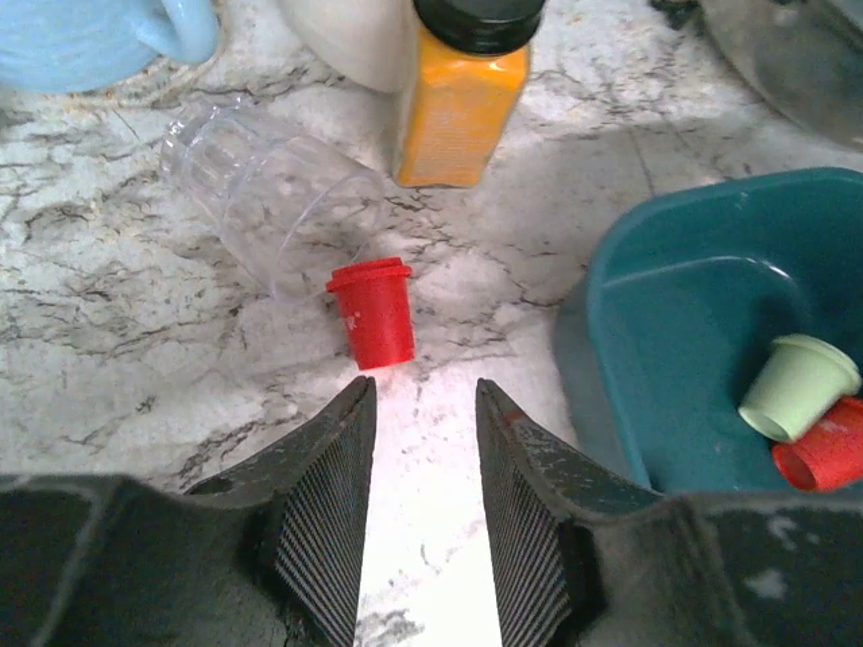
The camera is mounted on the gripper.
Turning the camera which way, left or right, would succeed in moving the blue cup toward the centre of the frame?
[1] left [2] right
Answer: 1
If this photo were mirrored horizontally, which would appear on the right, the black cap seen at (487, 27) or the blue cup?
[1] the blue cup [2] the black cap
Answer: 1
